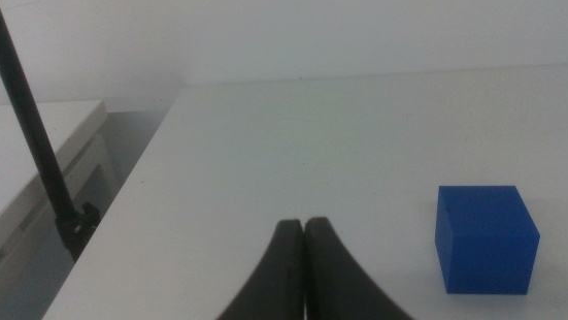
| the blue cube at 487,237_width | 67 millimetres |
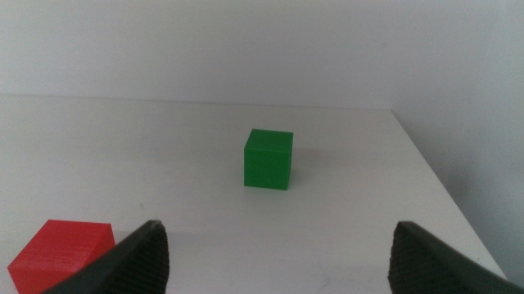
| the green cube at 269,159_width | 52 millimetres |
